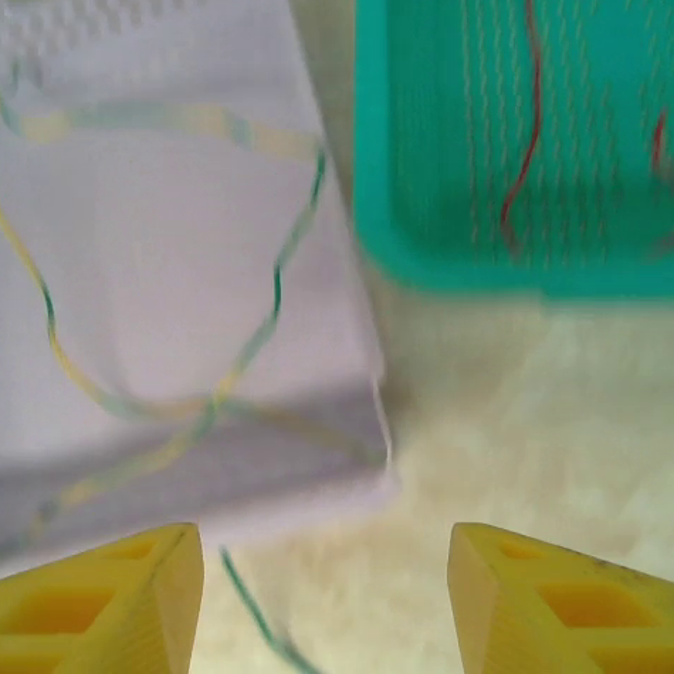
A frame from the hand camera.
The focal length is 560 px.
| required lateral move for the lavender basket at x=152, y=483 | left |
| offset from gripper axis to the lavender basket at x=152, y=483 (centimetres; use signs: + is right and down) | [-9.0, 12.5] |
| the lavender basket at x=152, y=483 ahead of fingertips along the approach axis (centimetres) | 16.5 |
